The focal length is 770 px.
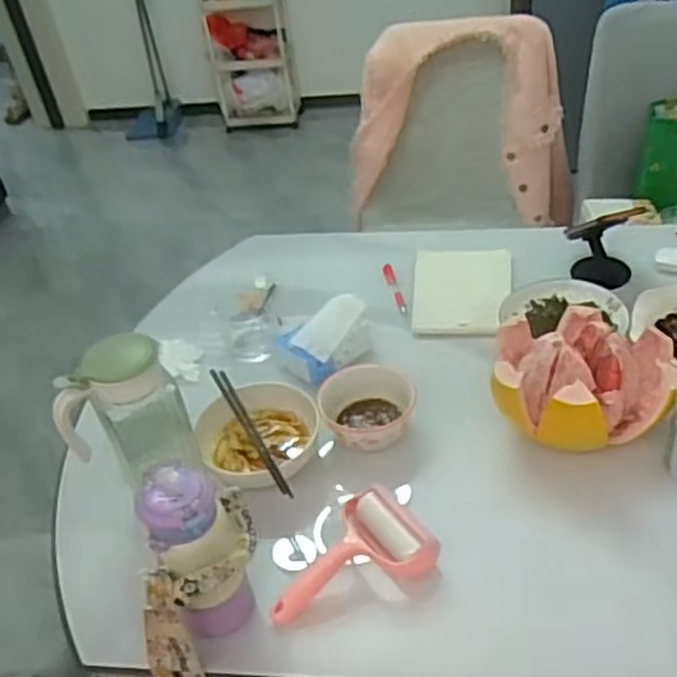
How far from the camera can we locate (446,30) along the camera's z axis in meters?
1.72

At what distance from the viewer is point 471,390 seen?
1006mm

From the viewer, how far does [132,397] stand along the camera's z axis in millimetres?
810

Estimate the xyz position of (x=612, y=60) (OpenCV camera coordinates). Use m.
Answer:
(0.586, -0.589, 1.681)

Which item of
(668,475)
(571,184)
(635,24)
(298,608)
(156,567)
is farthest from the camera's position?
(571,184)

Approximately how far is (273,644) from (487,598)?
0.26 metres

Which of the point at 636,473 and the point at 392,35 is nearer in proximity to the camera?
the point at 636,473

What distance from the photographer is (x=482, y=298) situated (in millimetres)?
1165

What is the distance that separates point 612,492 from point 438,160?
1.04 m

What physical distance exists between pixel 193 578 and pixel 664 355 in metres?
0.60

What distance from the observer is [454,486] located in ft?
3.10

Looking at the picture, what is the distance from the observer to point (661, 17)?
1624 millimetres

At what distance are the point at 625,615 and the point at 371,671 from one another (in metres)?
0.30

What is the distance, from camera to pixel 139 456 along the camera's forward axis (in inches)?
32.46

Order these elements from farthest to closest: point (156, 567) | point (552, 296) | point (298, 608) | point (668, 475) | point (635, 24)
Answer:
point (635, 24) → point (552, 296) → point (668, 475) → point (298, 608) → point (156, 567)

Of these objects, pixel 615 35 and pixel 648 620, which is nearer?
pixel 648 620

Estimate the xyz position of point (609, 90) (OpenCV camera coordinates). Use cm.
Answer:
(59.0, -53.5, 170.3)

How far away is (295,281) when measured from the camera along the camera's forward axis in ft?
4.11

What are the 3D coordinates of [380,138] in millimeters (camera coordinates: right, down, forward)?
(96, -450, 1797)

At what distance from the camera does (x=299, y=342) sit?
1061 millimetres

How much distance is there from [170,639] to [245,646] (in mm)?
87

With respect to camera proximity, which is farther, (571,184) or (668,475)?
(571,184)

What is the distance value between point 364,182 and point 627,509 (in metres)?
1.13
